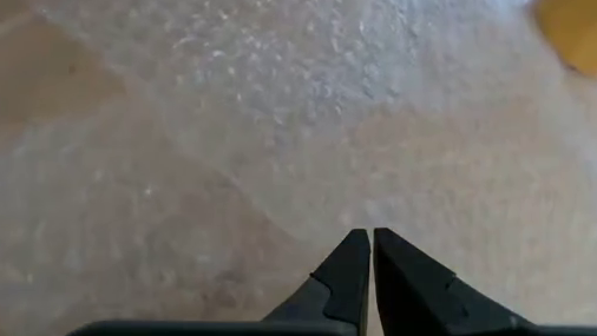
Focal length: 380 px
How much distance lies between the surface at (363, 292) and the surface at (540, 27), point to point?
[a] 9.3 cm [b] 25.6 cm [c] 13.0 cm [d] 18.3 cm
b
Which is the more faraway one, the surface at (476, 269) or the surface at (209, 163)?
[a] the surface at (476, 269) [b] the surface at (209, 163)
a
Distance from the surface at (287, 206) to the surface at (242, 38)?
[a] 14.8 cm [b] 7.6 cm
b
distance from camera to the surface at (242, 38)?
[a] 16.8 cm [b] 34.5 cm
a
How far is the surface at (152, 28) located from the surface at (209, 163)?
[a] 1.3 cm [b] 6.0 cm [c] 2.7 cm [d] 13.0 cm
b
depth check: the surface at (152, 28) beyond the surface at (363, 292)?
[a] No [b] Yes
b
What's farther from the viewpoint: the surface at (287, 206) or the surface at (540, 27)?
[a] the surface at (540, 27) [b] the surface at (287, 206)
a
